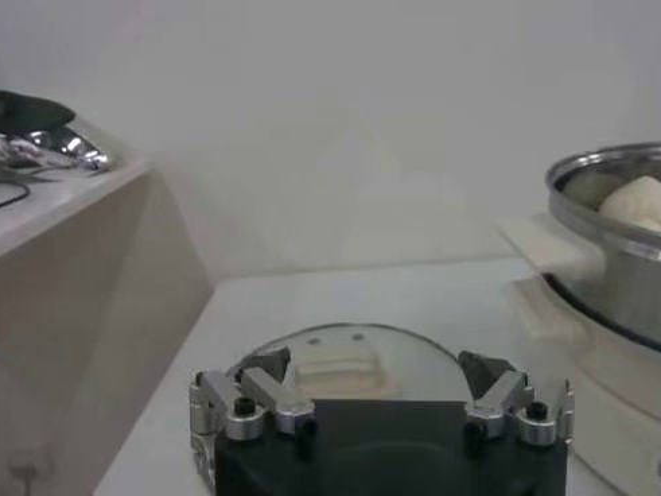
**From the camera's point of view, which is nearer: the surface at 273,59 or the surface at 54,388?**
surface at 273,59

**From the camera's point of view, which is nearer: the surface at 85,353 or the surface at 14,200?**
surface at 14,200

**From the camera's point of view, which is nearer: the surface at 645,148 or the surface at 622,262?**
surface at 622,262

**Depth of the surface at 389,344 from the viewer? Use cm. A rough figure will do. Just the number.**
52

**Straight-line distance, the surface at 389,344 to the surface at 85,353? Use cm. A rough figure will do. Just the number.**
60

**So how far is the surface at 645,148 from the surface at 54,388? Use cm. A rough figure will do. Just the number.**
101

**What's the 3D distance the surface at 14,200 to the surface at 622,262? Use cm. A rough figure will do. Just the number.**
57

